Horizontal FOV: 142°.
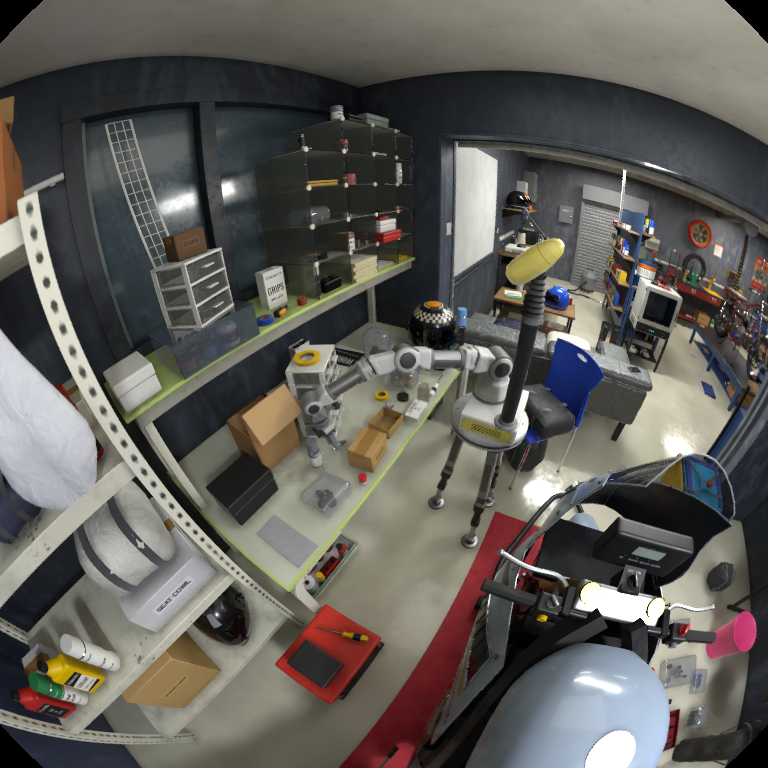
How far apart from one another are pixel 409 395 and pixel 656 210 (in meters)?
6.772

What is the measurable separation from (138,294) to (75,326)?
0.909 ft

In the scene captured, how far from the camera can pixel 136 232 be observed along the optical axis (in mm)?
752

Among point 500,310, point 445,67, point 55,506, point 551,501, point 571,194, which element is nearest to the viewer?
point 55,506

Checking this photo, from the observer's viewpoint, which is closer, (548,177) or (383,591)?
(383,591)

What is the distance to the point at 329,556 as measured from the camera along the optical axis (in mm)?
1520

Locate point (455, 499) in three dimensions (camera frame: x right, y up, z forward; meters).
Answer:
(0.447, -0.723, 1.810)

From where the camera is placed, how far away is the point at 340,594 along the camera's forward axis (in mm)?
1338

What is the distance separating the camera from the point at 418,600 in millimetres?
1301

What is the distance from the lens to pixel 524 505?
171.9 cm

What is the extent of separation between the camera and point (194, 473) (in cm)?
107.2

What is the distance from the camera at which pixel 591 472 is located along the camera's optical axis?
1851 mm

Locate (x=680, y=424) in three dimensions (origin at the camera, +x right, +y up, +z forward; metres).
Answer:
(3.010, -0.411, 2.094)

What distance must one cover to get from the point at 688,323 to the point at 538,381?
5.902 m

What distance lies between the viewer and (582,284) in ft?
16.365

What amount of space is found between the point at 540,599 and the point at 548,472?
1.666 m

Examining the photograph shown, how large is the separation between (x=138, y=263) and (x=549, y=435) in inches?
82.02

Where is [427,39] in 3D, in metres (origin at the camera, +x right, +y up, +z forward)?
(0.174, 1.378, 0.668)

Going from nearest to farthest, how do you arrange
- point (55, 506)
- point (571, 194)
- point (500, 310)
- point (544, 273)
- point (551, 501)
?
1. point (55, 506)
2. point (544, 273)
3. point (551, 501)
4. point (500, 310)
5. point (571, 194)

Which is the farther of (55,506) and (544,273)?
(544,273)

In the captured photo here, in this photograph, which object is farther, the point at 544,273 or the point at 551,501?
the point at 551,501

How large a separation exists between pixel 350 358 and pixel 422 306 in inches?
19.68

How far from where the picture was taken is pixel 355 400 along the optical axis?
143.8 centimetres
